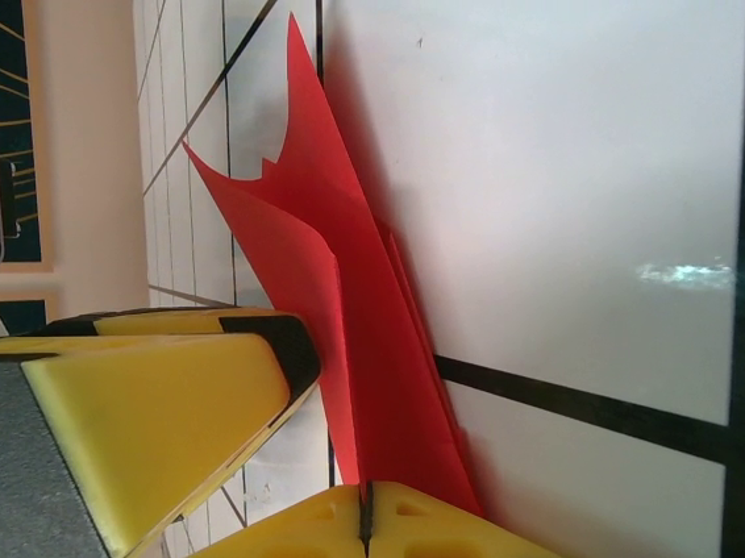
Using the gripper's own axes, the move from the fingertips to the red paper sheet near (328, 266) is 0.8 cm to the left, 3.5 cm up and 3.2 cm forward.
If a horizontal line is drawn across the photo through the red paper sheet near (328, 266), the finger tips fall below it.
